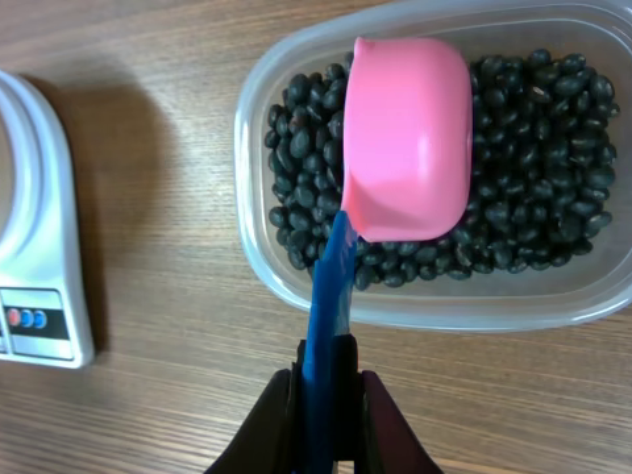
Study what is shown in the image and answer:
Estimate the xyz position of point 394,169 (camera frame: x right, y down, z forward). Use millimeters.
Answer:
(25, -22, 135)

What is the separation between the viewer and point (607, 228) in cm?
16.2

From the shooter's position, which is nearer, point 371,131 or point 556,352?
point 371,131

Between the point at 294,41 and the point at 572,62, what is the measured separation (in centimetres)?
10.6

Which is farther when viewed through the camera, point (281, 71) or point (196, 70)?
point (196, 70)

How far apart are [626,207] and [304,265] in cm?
12.4

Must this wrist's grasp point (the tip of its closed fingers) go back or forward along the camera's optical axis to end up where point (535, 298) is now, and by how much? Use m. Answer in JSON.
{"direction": "forward", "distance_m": 0.057}

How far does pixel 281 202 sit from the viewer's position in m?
0.186

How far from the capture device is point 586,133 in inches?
6.25

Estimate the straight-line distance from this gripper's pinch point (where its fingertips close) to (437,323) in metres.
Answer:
0.079

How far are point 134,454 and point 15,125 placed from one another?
247 millimetres

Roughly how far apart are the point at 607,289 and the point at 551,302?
0.018 meters

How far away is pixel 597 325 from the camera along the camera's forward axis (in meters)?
0.202

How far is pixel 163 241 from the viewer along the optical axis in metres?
0.292

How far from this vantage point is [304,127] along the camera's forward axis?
174mm

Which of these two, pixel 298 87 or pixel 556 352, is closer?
pixel 298 87

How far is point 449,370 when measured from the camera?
230 millimetres

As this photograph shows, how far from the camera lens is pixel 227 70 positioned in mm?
262

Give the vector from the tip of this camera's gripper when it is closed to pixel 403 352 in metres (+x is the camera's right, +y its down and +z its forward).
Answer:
(0.047, 0.030, 0.144)

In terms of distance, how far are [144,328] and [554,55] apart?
29.2 centimetres

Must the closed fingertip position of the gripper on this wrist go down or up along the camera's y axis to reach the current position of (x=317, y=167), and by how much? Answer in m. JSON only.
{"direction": "up", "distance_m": 0.063}

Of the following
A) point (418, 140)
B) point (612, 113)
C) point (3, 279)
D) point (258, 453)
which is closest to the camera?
point (258, 453)

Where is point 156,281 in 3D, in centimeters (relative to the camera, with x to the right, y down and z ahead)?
(-11.0, 3.0, 29.8)

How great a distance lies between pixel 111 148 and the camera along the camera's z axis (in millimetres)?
301

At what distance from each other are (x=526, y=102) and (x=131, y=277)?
26.9 cm

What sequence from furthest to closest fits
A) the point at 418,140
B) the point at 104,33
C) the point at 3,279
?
the point at 3,279 > the point at 104,33 > the point at 418,140

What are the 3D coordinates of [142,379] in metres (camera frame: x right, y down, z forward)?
(-0.125, 0.104, 0.312)
